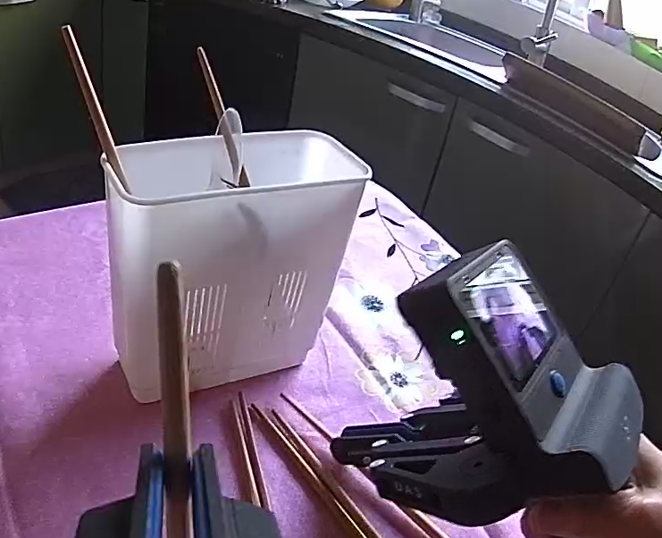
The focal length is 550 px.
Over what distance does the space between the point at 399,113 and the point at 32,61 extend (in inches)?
48.63

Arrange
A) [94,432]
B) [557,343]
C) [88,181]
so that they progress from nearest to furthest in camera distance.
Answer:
[557,343]
[94,432]
[88,181]

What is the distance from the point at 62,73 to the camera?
1.640 m

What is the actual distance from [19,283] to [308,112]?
948 millimetres

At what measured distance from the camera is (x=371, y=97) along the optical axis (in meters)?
1.115

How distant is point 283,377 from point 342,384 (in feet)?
0.145

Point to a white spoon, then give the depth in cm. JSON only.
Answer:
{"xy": [232, 144], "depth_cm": 30.6}

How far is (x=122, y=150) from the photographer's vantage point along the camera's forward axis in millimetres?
283

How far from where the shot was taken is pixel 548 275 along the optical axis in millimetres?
979

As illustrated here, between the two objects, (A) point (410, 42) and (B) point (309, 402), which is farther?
(A) point (410, 42)

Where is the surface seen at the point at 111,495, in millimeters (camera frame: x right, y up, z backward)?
(-122, -131, -278)

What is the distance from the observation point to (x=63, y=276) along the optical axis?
416 mm

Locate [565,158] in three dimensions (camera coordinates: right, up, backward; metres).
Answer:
(0.417, 0.193, -0.883)

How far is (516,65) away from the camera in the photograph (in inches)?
38.07

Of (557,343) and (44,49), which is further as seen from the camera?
(44,49)

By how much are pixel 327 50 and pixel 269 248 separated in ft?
3.137

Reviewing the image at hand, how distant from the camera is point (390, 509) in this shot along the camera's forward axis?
12.72 inches

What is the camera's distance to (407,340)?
1.496 feet
